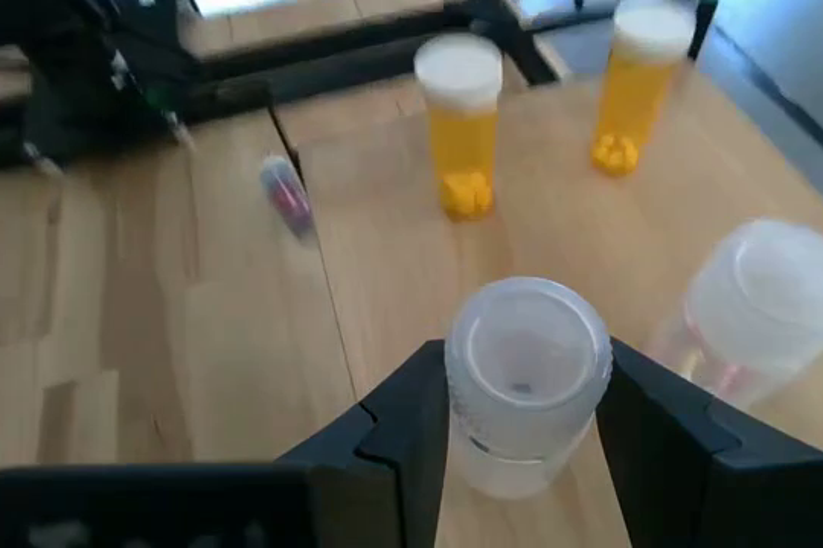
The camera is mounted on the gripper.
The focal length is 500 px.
Q: How wide is the white cap at (459,60), for grasping purposes (cm)? Tell me briefly.
A: Around 2.6cm across.
Q: How far away does the white cap at (459,60) sit from the point where this was shot (cm)? Tell me briefly.
A: It's about 15.0cm away.
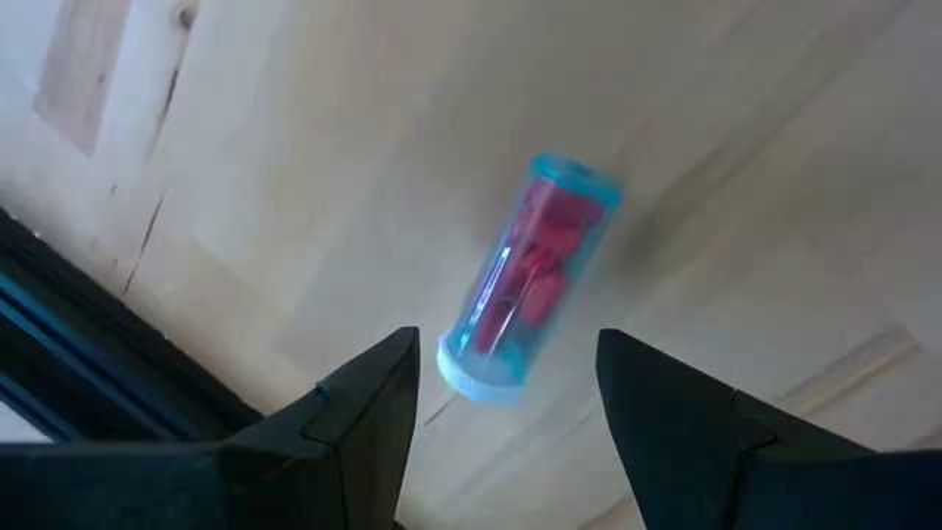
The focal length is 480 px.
Q: How wide is the bottle, for grasping purposes (cm)? Tell me briefly.
A: Around 2.4cm across.
Q: How far away does the bottle sit from the point where this was shot (cm)? Tell me briefly.
A: It's about 12.1cm away.
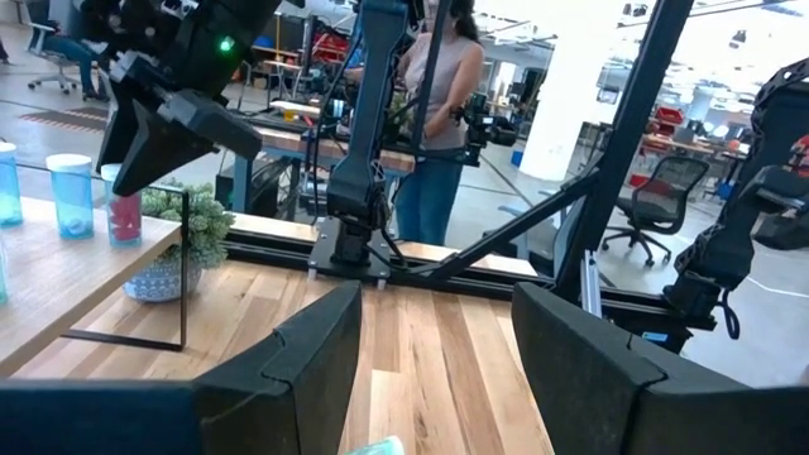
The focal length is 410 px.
Q: How far away does the bottle at (68,166) sit from the point where this was shot (cm)? Tell me briefly.
A: It's about 30.7cm away.
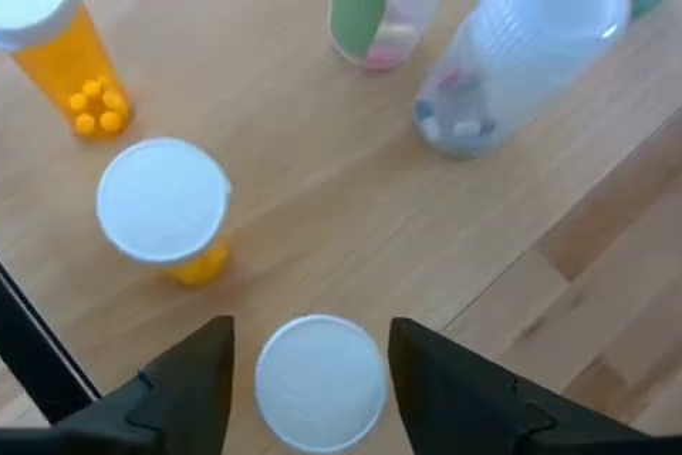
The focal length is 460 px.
Q: How far away does the orange bottle at (43,30) sit from the point where this was shot (cm)? Tell me briefly.
A: It's about 10.2cm away.
